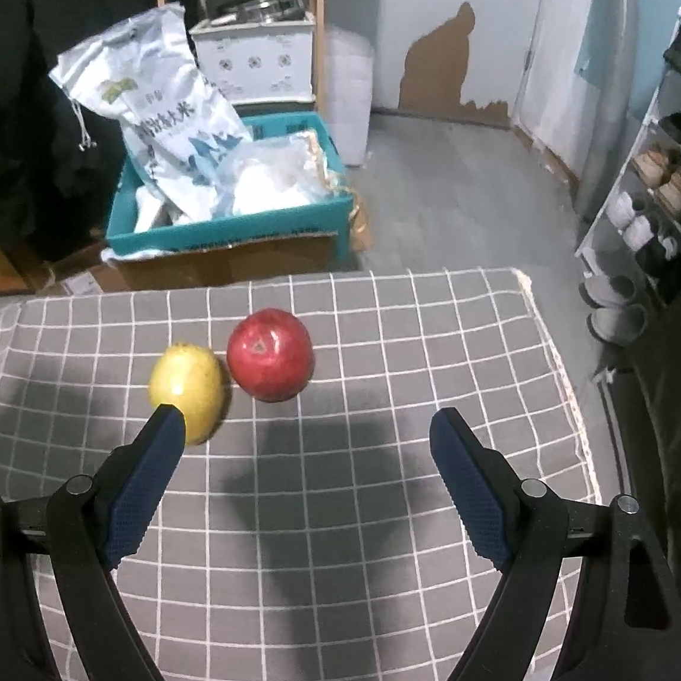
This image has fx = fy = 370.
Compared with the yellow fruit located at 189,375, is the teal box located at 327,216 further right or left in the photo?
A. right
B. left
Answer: A
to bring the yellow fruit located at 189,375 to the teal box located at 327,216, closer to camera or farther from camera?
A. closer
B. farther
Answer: B
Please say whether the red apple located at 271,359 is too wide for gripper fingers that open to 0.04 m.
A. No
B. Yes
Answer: B
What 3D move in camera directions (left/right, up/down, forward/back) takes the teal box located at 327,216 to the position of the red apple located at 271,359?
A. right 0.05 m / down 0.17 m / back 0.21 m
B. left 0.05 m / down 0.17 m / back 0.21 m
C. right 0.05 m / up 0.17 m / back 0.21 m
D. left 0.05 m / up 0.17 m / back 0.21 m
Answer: B
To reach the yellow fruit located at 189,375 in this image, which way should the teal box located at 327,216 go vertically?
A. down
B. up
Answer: A
